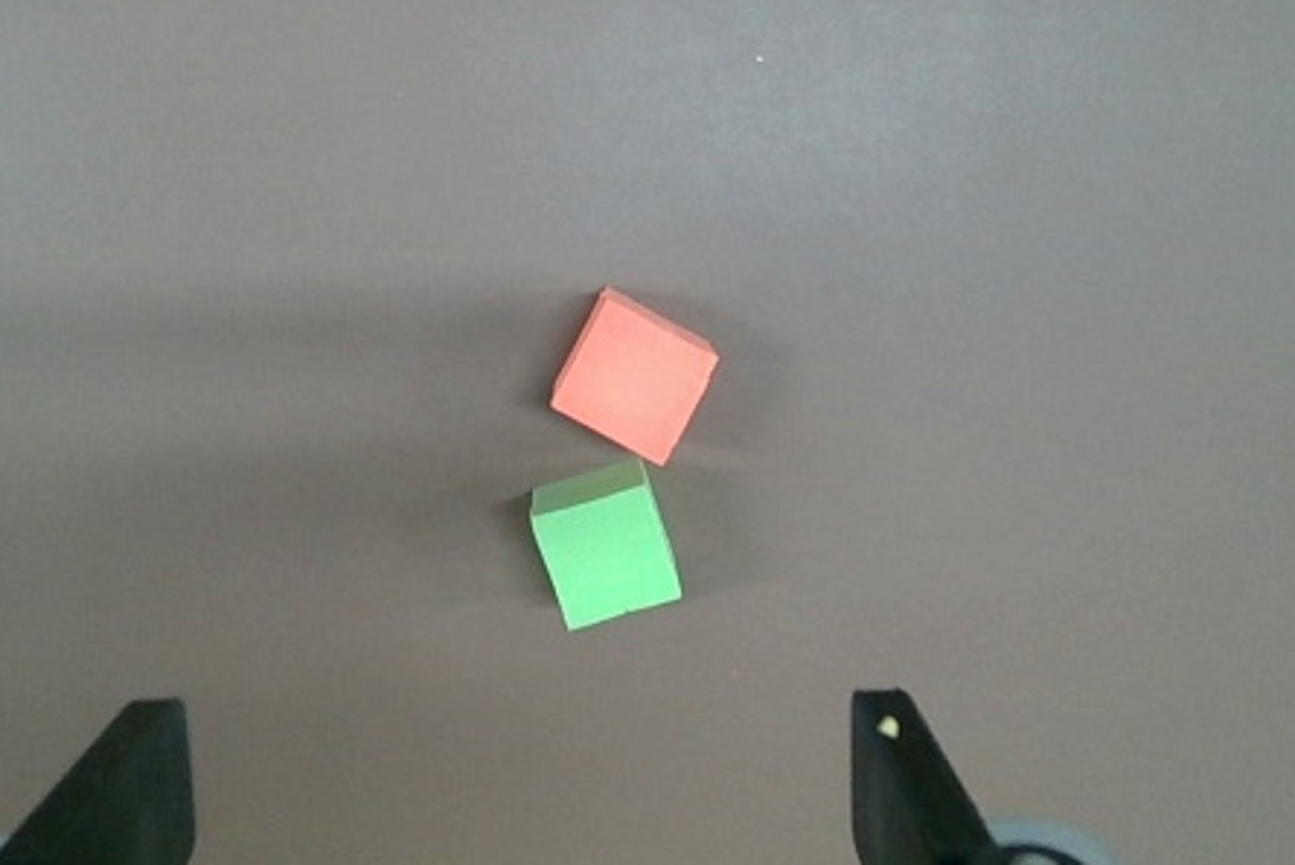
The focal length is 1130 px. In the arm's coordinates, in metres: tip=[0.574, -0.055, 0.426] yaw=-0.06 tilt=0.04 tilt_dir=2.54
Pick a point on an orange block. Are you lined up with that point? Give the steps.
Orange block: pixel (632, 382)
Going straight down, the gripper lands at: (596, 351)
Gap right in the image ≈ 0.018 m
Gap up in the image ≈ -0.015 m
Image right, in the arm's axes = (cos(yaw), sin(yaw)) = (cos(-0.06), sin(-0.06)) = (0.998, -0.060)
Image up, in the arm's axes = (-sin(yaw), cos(yaw)) = (0.060, 0.998)
Move = gap right × image right + gap up × image up = 0.018 × (0.998, -0.060) + (-0.015) × (0.060, 0.998) = (0.017, -0.016) m
Goal = tip + move = (0.574, -0.055) + (0.017, -0.016) = (0.591, -0.071) m
Length of the move = √(0.017² + (-0.016)²) = 0.023 m
Lined up (within 0.02 m)? 0.023 ≥ 0.02, so no
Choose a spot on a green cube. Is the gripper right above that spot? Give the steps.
Green cube: pixel (600, 528)
Going straight down, the gripper lands at: (596, 351)
Gap right in the image ≈ 0.001 m
Gap up in the image ≈ -0.086 m
Image right, in the arm's axes = (cos(yaw), sin(yaw)) = (cos(-0.06), sin(-0.06)) = (0.998, -0.060)
Image up, in the arm's axes = (-sin(yaw), cos(yaw)) = (0.060, 0.998)
Move = gap right × image right + gap up × image up = 0.001 × (0.998, -0.060) + (-0.086) × (0.060, 0.998) = (-0.004, -0.086) m
Goal = tip + move = (0.574, -0.055) + (-0.004, -0.086) = (0.570, -0.141) m
Length of the move = √((-0.004)² + (-0.086)²) = 0.086 m
Lined up (within 0.02 m)? 0.086 ≥ 0.02, so no
